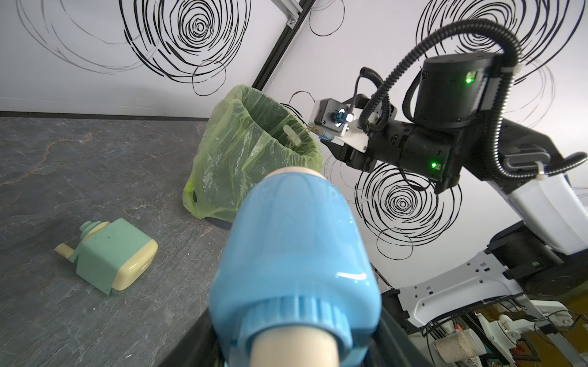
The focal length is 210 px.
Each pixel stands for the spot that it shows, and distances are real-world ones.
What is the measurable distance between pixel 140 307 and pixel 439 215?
793 millimetres

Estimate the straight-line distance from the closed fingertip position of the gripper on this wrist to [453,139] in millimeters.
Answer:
241

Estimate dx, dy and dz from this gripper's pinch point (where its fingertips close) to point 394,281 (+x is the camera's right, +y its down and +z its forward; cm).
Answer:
(38.8, 28.9, 68.0)

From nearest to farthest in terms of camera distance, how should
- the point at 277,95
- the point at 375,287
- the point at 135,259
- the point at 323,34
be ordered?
the point at 375,287 < the point at 135,259 < the point at 323,34 < the point at 277,95

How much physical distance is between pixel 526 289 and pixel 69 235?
2.369ft

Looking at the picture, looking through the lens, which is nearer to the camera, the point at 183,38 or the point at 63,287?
the point at 63,287

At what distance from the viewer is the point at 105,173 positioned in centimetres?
37.9

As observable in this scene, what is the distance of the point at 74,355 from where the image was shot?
231mm

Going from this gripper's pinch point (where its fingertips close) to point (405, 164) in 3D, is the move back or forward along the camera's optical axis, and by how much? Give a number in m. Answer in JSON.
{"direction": "forward", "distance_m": 0.172}

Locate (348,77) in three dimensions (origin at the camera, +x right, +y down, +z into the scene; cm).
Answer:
(18.8, -33.9, 68.9)

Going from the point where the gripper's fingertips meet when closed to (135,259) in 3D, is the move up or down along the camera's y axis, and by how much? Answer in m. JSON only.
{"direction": "down", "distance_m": 0.036}

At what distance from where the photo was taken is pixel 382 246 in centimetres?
76.6

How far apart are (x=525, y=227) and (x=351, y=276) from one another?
1.634 feet

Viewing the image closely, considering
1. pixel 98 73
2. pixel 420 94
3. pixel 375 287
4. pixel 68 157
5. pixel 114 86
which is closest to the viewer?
pixel 375 287

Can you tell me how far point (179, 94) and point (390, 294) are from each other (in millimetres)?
755

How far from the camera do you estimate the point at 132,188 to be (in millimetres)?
393

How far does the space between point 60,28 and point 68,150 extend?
188 mm

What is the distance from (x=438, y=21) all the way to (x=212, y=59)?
64.2cm

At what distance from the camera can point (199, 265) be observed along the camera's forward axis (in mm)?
384

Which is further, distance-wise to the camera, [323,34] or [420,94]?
[323,34]

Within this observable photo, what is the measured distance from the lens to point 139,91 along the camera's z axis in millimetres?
508

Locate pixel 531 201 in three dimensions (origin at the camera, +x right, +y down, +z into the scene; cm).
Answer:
(31.7, 2.0, 27.1)

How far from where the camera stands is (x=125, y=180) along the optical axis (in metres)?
0.40

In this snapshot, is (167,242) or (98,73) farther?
(98,73)

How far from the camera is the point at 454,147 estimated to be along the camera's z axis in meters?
0.23

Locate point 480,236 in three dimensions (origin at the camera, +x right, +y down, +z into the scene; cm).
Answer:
(58.1, 14.7, 63.2)

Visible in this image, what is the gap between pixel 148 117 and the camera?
0.55m
